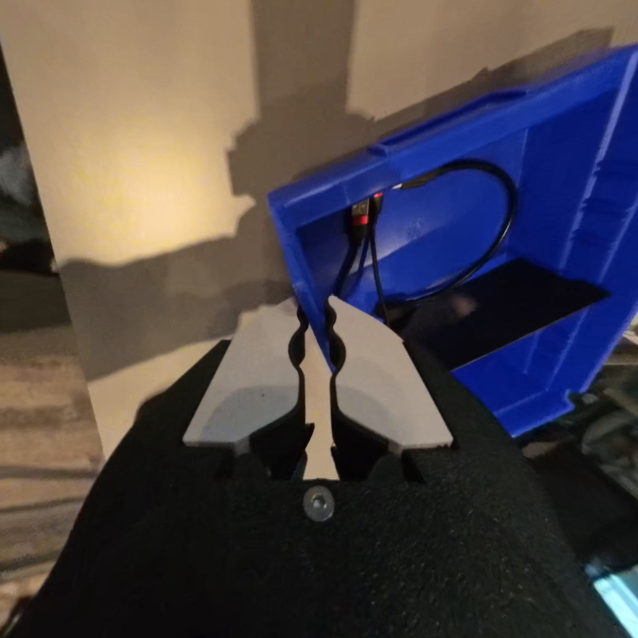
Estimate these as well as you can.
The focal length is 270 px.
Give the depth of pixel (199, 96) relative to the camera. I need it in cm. ~13.6 cm
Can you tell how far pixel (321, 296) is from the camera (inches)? ~8.6 in
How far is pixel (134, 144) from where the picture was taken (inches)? ~5.5 in
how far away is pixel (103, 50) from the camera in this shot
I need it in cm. ~11.8 cm
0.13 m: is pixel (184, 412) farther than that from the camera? No
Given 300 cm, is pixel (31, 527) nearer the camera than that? Yes
